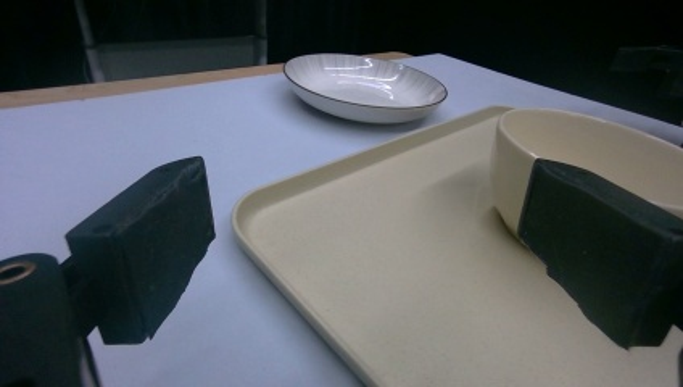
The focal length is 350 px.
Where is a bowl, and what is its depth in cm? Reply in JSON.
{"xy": [371, 91], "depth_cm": 43.3}
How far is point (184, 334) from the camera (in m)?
0.148
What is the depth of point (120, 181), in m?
0.229
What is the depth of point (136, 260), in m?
0.062
